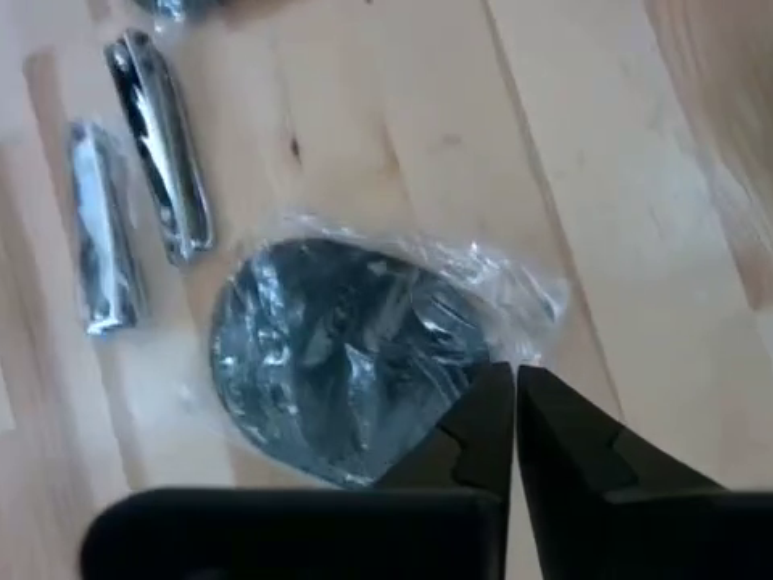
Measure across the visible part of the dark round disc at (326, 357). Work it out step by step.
Real span ~ 7.8 cm
Edges: (251, 442), (409, 265)
Span in pixels = sqrt((409 - 251)**2 + (442 - 265)**2) = 237 px
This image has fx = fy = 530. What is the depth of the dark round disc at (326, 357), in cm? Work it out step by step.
Depth = focal length * real span / span in pixels = 530 * 7.8 / 237 = 17.4 cm
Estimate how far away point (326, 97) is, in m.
0.18
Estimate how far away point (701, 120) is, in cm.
15.1
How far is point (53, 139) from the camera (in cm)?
19.9
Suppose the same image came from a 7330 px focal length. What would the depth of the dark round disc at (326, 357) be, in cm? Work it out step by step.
Depth = focal length * real span / span in pixels = 7330 * 7.8 / 237 = 241.2 cm
